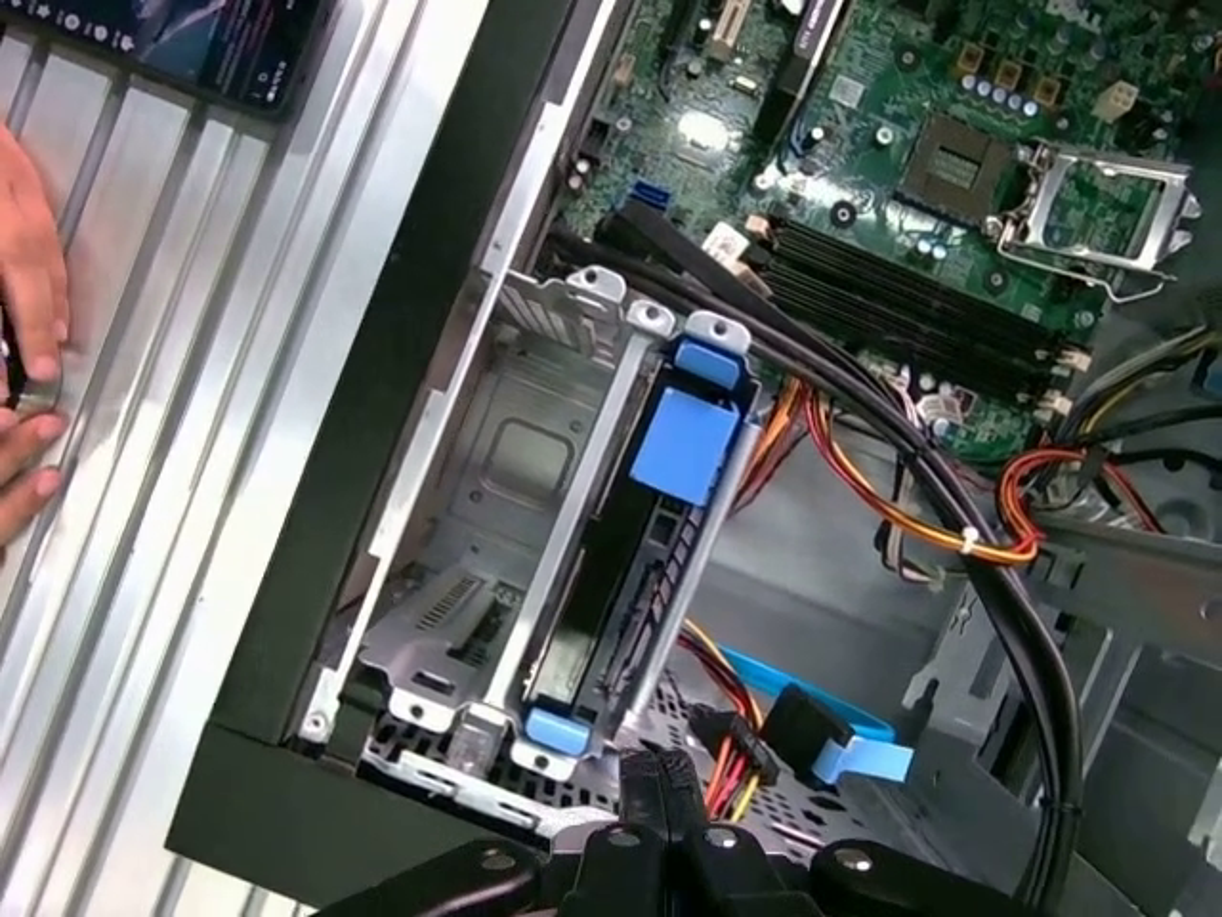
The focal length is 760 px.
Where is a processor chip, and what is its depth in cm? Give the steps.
Position in the image: (957, 167)
Endpoints: (940, 215), (973, 128)
Apparent size = √((973 − 940)² + (215 − 128)²) = 93 px
Real size ≈ 4.2 cm
Depth = focal length × real size ÷ apparent size = 760 × 4.2 ÷ 93 = 34.3 cm
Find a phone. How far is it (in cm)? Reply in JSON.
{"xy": [235, 52], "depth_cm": 33.6}
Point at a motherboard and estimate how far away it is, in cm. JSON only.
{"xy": [875, 167], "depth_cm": 33.3}
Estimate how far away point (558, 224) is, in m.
0.32
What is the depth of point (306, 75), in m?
0.34
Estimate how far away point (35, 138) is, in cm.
34.7
